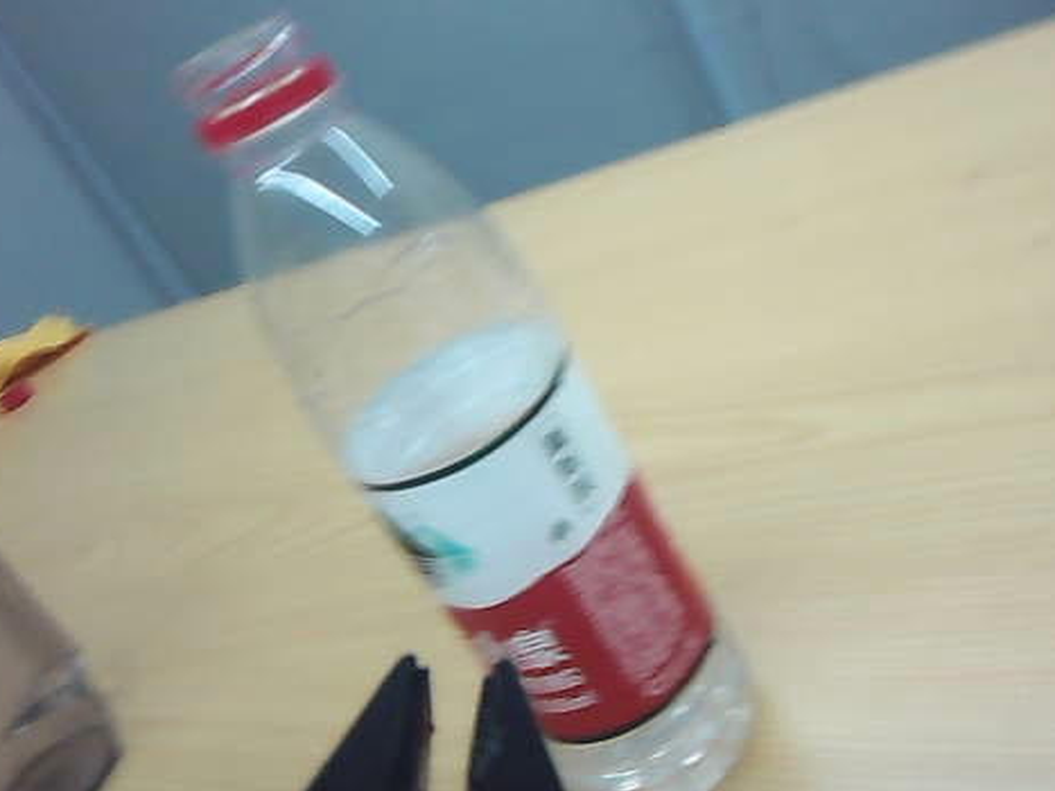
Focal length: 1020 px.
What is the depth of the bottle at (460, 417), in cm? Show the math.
True span ≈ 5.8 cm
Opposite edges: (354, 483), (570, 351)
Span in the image = √((570 - 354)² + (483 - 351)²) = 253 px
Depth = focal length · true span / span in the image = 1020 · 5.8 / 253 = 23.4 cm
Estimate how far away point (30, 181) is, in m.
2.518
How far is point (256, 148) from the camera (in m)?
0.216
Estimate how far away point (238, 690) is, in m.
0.426
